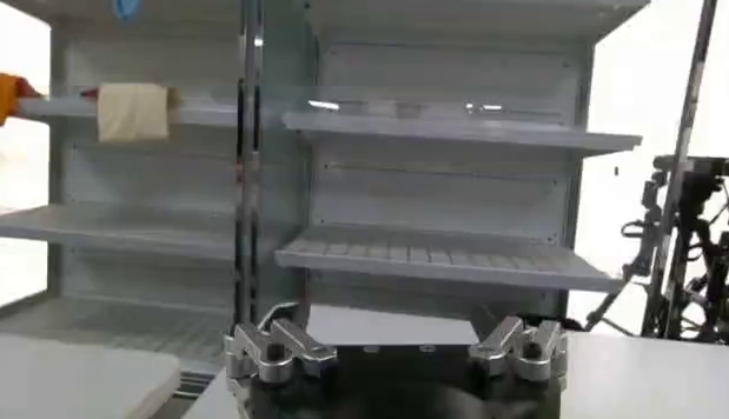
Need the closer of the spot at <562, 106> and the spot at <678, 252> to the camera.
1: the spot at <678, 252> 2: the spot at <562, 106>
1

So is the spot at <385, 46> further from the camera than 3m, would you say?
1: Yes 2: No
2

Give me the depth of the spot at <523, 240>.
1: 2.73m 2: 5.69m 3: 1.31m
3

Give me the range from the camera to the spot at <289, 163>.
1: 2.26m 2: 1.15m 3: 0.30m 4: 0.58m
2

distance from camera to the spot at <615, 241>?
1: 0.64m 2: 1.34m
2

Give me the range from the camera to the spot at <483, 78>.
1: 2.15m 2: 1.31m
2

